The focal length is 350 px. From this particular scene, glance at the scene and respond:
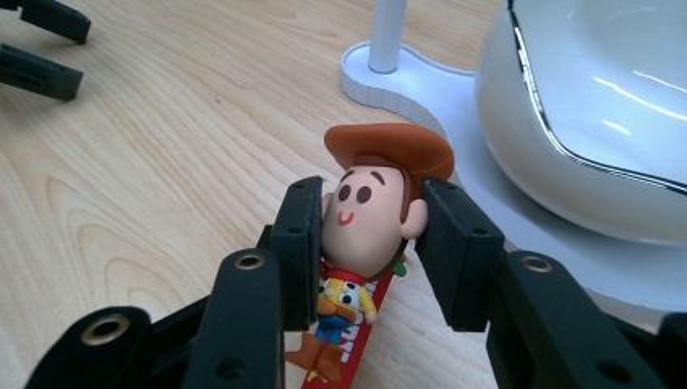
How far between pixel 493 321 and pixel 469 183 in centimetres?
11.6

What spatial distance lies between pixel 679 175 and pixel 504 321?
168mm

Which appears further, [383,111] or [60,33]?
[60,33]

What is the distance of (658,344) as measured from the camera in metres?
0.059

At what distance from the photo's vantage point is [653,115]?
17.6 centimetres

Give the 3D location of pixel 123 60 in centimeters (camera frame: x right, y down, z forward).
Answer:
(-16.9, -10.3, 26.9)

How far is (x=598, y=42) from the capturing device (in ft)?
0.591

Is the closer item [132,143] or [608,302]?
[608,302]

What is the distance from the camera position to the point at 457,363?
0.143 meters

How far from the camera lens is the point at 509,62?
0.128m

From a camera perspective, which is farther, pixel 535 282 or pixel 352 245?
pixel 352 245

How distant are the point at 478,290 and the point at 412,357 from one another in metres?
0.082

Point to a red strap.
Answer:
(344,354)

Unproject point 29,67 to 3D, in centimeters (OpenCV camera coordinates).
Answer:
(-19.1, -7.8, 21.4)

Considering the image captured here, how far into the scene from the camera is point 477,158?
0.629 ft

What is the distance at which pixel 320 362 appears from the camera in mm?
81

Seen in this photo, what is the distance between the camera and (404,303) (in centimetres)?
15.8

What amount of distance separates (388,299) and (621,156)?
0.136 meters
